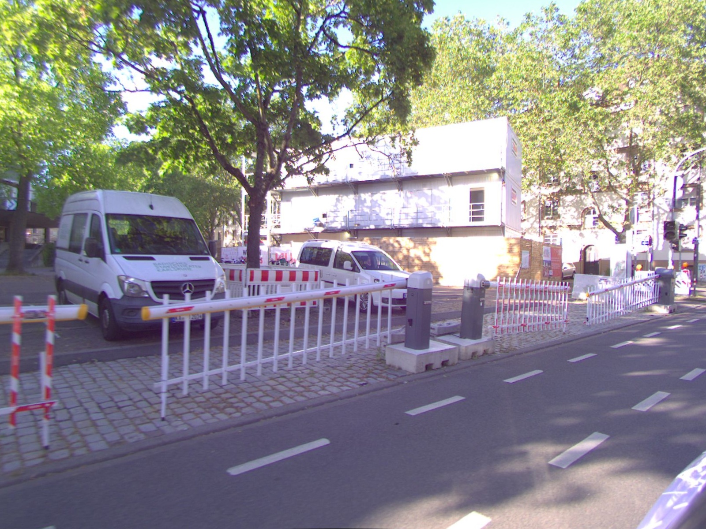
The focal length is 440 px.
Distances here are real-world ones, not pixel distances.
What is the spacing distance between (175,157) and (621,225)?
3926 cm

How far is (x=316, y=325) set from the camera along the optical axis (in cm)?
927

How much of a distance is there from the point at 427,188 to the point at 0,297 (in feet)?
66.7

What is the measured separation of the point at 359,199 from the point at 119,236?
20026 millimetres

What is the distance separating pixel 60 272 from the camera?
9.27m

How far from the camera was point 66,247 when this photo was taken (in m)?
9.03

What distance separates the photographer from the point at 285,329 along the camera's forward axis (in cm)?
869

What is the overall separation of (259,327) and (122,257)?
2.82m

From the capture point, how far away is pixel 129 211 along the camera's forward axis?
7.83 m

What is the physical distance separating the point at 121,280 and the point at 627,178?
1657 inches

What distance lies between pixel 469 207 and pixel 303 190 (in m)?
11.2

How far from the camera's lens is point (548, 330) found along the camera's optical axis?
402 inches

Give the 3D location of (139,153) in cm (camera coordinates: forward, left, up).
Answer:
(986, 489, 245)

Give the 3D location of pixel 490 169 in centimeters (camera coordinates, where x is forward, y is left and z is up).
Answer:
(2372, -736, 494)

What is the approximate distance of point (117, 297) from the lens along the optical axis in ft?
22.2

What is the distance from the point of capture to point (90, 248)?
7175 mm

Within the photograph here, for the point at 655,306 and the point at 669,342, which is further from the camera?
the point at 655,306

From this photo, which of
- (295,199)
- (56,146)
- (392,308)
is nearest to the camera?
(392,308)

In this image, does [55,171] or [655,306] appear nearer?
[655,306]

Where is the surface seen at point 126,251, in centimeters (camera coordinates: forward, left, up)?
(724, 380, 20)

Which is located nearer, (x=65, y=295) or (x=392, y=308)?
(x=392, y=308)

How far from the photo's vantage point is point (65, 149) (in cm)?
1947

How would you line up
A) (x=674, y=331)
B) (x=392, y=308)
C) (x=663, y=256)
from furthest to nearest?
(x=663, y=256), (x=674, y=331), (x=392, y=308)
